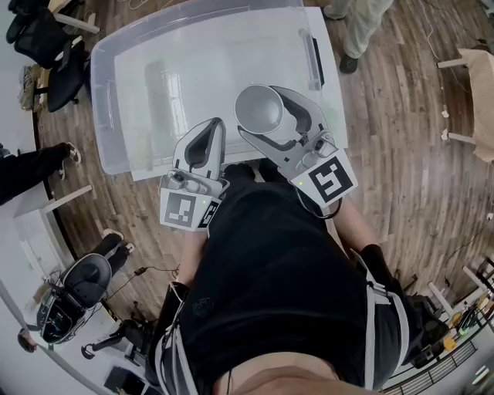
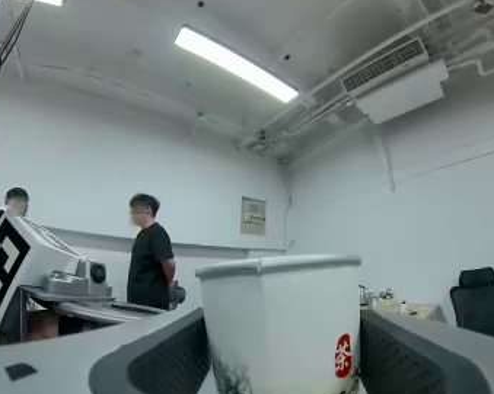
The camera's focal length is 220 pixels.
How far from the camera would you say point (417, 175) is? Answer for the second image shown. 1.89 metres
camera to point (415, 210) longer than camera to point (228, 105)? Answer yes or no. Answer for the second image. No
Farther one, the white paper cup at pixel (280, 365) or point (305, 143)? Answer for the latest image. Point (305, 143)
